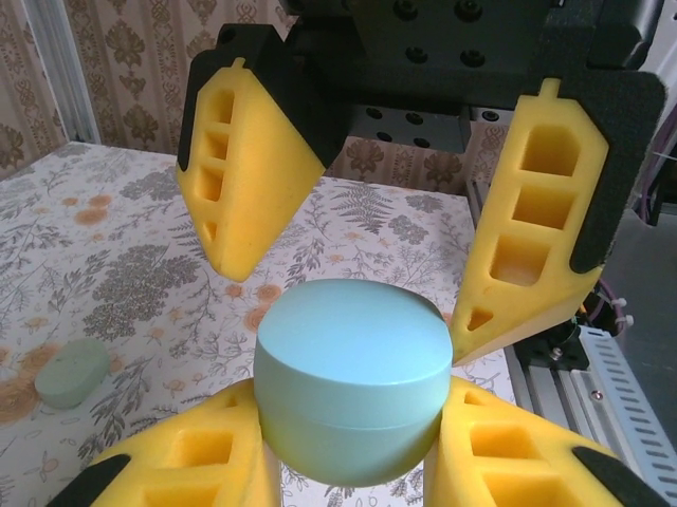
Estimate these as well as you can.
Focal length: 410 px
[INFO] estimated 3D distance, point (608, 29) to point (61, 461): 39.6 centimetres.
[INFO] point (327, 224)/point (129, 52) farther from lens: Point (129, 52).
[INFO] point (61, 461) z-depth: 30.3 centimetres.
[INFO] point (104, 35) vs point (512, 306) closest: Point (512, 306).
